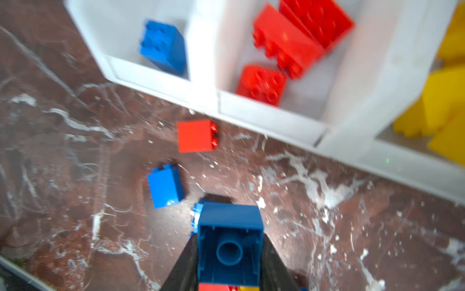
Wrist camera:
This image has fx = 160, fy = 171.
I'm curious how wide the tall blue brick @ <163, 179> is. Report lengths in mm.
Answer:
About 36 millimetres, judging by the image.
Compare the blue lego @ <162, 44> with the tall blue brick @ <163, 179>: which one is closer to the camera?
Answer:
The blue lego sits closer.
